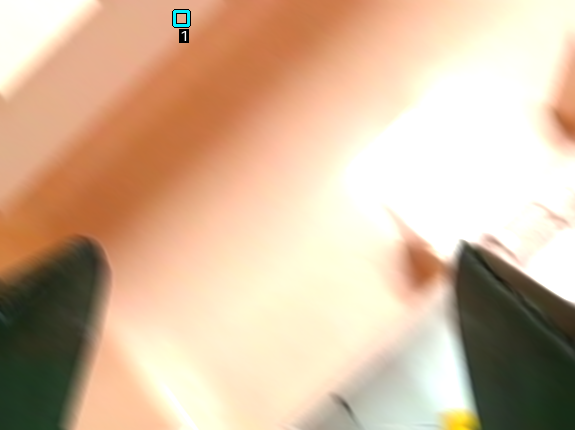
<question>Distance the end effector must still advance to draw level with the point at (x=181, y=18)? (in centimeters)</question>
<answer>11.9 centimetres</answer>
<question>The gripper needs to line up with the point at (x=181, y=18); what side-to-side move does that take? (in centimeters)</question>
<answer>left by 3.9 centimetres</answer>
